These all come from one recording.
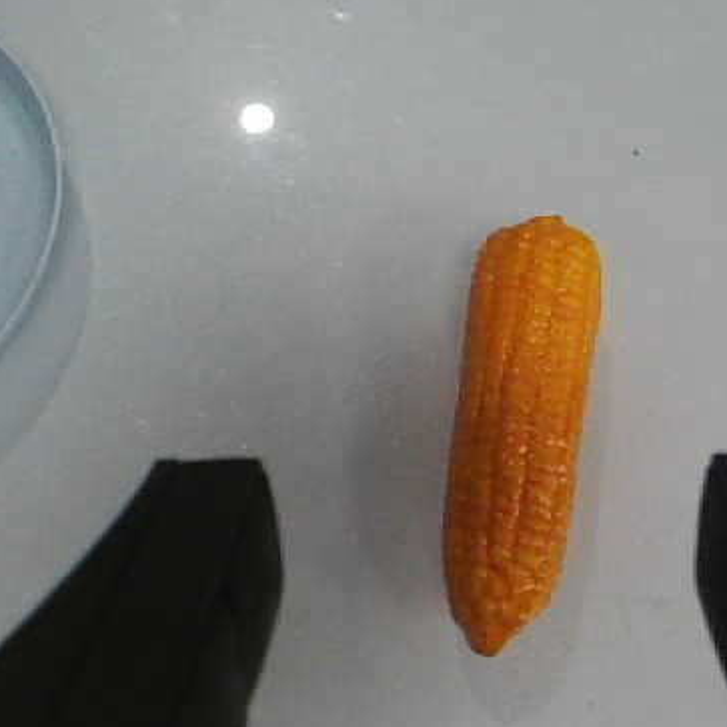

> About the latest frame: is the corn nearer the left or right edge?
right
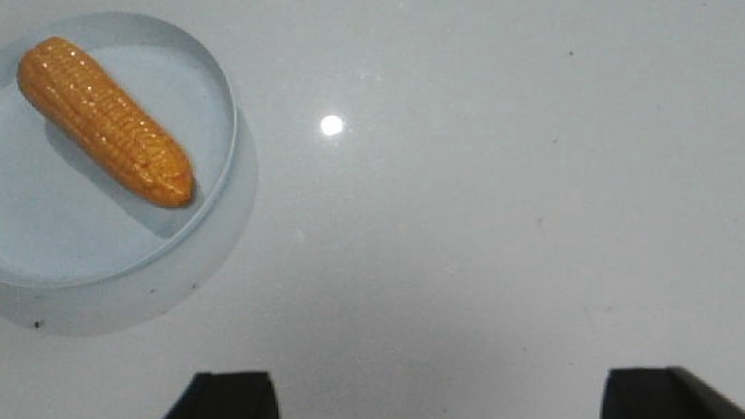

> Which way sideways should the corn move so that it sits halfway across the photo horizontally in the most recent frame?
right
